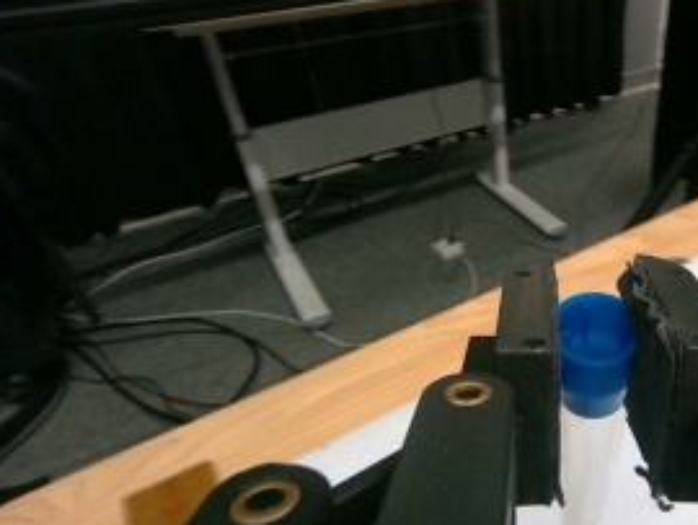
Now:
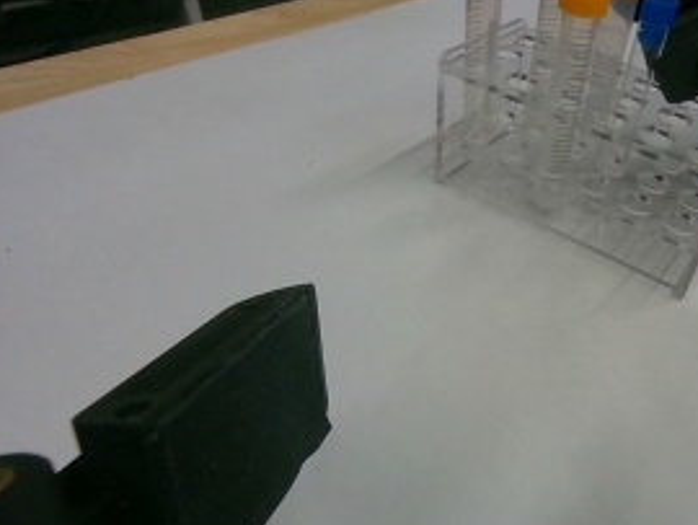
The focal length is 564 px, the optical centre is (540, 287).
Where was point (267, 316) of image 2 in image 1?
on the gripper
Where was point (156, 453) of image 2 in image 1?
on the gripper
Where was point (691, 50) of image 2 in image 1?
out of view
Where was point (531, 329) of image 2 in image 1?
out of view
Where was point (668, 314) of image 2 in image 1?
out of view
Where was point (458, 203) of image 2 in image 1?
out of view
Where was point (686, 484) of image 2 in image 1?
out of view
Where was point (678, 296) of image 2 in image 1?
out of view
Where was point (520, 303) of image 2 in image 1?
out of view
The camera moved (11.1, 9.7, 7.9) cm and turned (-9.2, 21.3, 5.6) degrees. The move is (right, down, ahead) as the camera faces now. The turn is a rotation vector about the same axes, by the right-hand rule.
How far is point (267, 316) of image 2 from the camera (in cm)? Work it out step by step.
Same point in image 1: it moves with the camera, so can't triangulate
Depth ≈ 7.6 cm
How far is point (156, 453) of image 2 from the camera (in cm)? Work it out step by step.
Same point in image 1: it moves with the camera, so can't triangulate
Depth ≈ 5.6 cm
